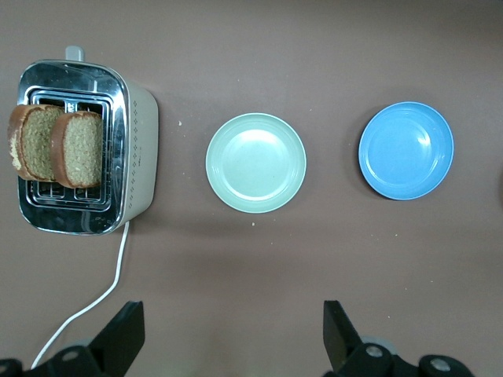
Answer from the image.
end effector approach offset of the bread slice at [32, 122]: 0.244 meters
fingertip-to-bread slice at [32, 122] lateral offset: left 0.281 meters
jaw alignment to the toaster at [72, 84]: left 0.243 meters; up 0.189 meters
the toaster at [72, 84] depth (from camera): 0.420 meters
